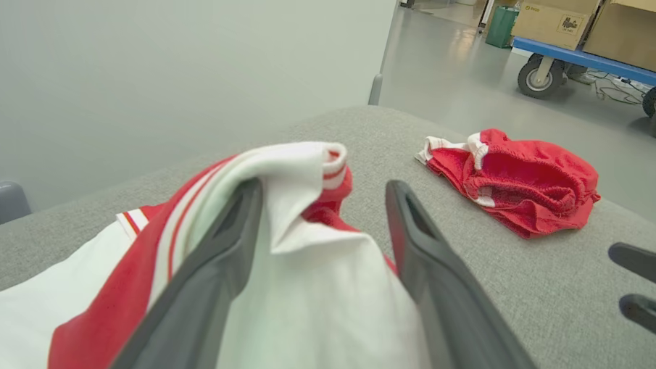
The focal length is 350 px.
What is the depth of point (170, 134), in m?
0.617
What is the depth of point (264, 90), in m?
0.737
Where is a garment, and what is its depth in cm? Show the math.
Pixel: (526, 180)
Edge pixels: (486, 211), (533, 140)
Apparent span = √((533 - 486)² + (211 - 140)²) = 85 px
Real span ≈ 8.2 cm
Depth = focal length · real span / apparent span = 350 · 8.2 / 85 = 33.8 cm
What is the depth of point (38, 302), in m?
0.196
